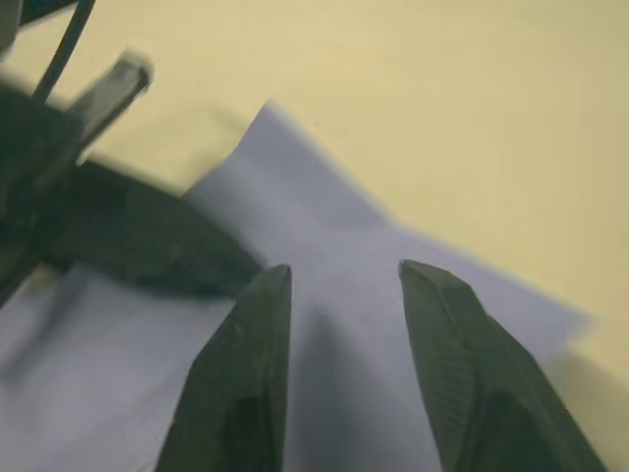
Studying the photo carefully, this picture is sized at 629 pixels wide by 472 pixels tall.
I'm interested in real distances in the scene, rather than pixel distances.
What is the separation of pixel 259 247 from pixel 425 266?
0.070 metres

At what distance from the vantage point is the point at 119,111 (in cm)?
12.4

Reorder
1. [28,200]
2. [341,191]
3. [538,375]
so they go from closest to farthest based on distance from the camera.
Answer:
[538,375] → [28,200] → [341,191]

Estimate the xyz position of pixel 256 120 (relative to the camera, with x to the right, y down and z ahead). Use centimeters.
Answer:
(-2.8, -5.3, 18.2)

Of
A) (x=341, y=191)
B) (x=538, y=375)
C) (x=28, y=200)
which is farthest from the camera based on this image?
(x=341, y=191)

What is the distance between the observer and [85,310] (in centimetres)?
13.5

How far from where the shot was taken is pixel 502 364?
61 millimetres

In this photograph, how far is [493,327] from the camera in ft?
0.218

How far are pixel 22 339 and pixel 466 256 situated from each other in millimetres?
155

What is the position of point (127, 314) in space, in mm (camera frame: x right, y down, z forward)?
(-65, 28, 133)

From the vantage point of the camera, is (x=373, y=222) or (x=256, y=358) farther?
(x=373, y=222)

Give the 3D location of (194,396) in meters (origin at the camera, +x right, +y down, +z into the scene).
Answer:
(-0.019, 0.026, 0.060)

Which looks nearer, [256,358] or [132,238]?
[256,358]

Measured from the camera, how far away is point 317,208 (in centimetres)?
15.0

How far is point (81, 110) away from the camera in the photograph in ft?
0.376

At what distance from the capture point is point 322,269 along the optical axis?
13.2cm

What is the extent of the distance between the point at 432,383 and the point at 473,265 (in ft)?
0.191

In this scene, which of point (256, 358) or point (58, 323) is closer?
point (256, 358)

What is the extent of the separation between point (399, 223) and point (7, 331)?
5.66 inches

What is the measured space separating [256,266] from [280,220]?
0.033 m

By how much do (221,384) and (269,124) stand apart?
5.45 inches

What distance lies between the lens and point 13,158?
0.101 meters

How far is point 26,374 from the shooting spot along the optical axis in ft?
0.425
